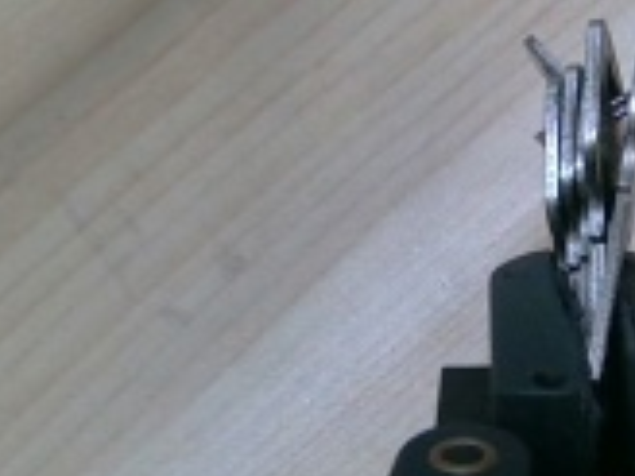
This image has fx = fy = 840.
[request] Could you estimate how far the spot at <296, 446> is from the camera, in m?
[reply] around 0.17 m
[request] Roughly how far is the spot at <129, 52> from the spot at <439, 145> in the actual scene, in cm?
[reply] around 7 cm
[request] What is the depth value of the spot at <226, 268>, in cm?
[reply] around 19 cm
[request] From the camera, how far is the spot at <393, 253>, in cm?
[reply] around 18 cm
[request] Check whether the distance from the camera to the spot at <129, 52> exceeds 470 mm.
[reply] no
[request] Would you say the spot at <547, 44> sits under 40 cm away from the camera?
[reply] yes
